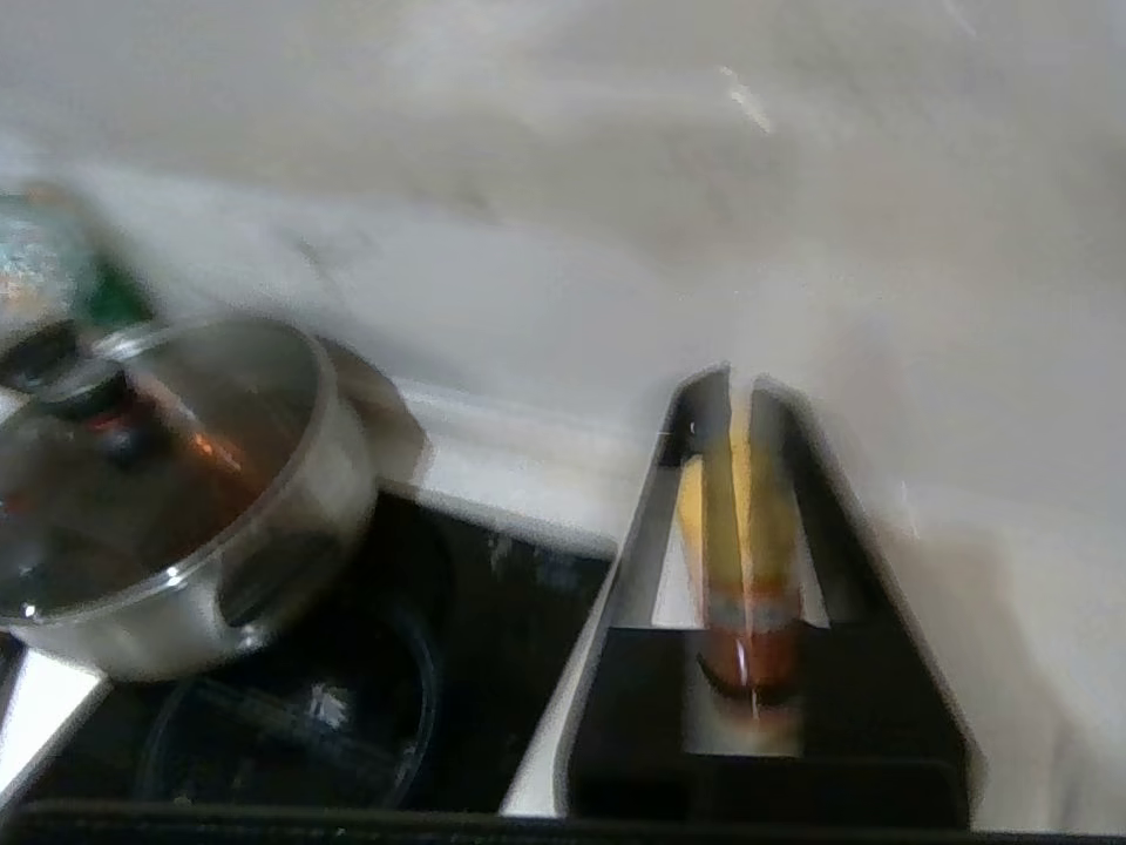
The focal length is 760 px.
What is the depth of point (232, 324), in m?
0.539
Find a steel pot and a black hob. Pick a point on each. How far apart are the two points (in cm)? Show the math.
Steel pot: at (143, 555), depth ≈ 47.9 cm
Black hob: at (378, 714), depth ≈ 48.1 cm
Difference in the image plane ≈ 18.0 cm
Depth difference = 48.1 − 47.9 = 0.2 cm
Total distance = √(difference in the image plane² + depth difference²) = √(18.0² + 0.2²) = 18.0 cm
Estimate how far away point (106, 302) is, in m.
0.596
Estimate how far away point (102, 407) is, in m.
0.458
